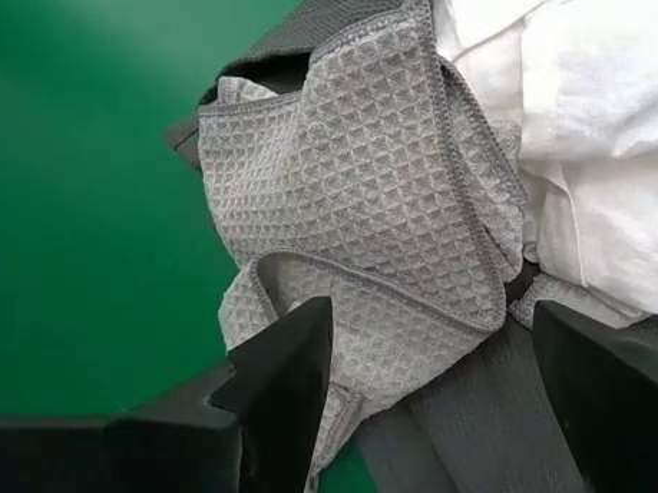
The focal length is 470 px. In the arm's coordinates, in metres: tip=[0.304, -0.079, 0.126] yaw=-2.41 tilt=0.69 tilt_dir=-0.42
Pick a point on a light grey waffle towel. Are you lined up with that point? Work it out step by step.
Light grey waffle towel: at (364, 192)
Spot straight below the gripper: (485, 337)
Gap right in the image ~ -0.040 m
Gap up in the image ~ 0.055 m
Image right, in the arm's axes = (cos(yaw), sin(yaw)) = (cos(-2.41), sin(-2.41)) = (-0.744, -0.668)
Image up, in the arm's axes = (-sin(yaw), cos(yaw)) = (0.668, -0.744)
Move = gap right * image right + gap up * image up = -0.040 * (-0.744, -0.668) + 0.055 * (0.668, -0.744) = (0.067, -0.014) m
New position = tip + move = (0.304, -0.079) + (0.067, -0.014) = (0.371, -0.093) m
Distance to move = sqrt(0.067**2 + (-0.014)**2) = 0.068 m
Lined up (within 0.02 m)? 0.068 >= 0.02, so no
